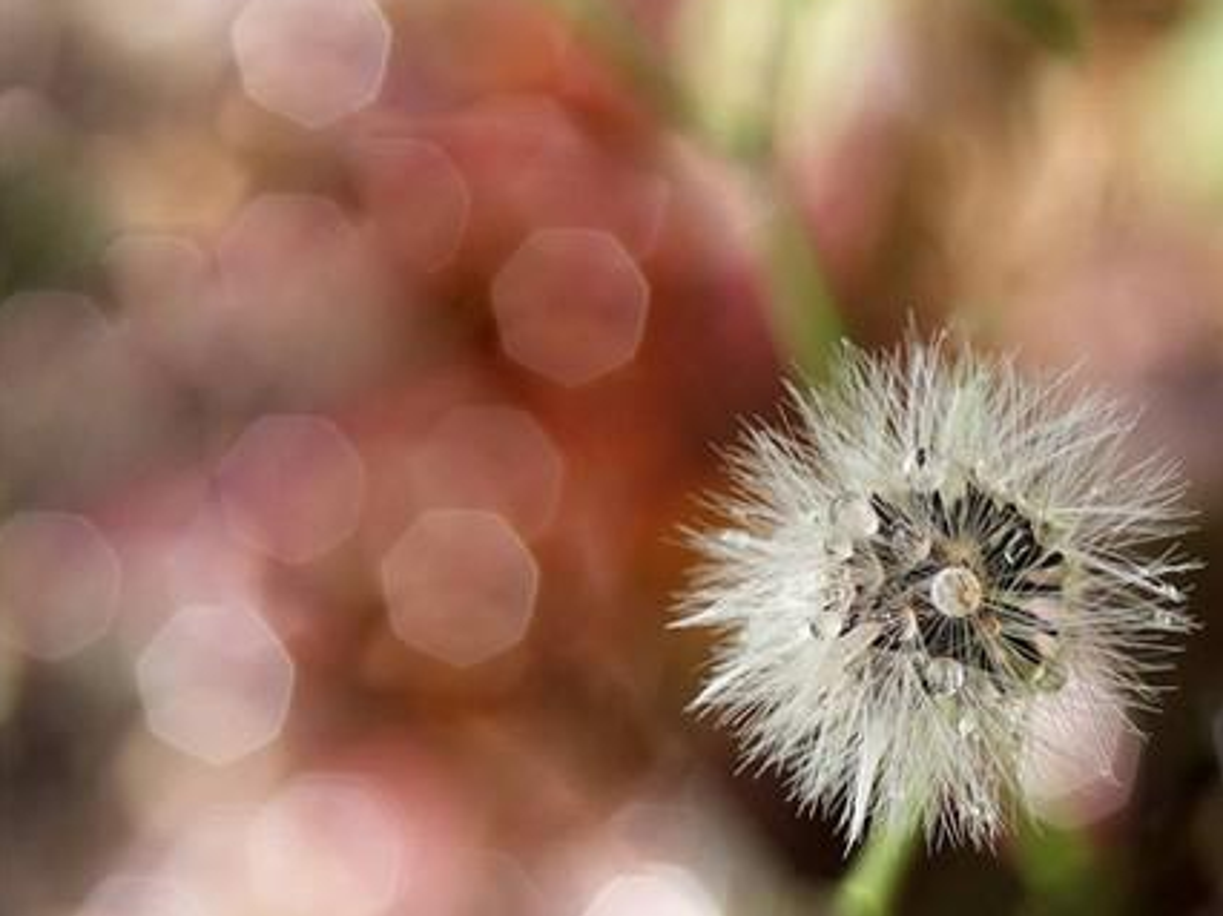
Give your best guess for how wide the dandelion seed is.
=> 0.024 metres.
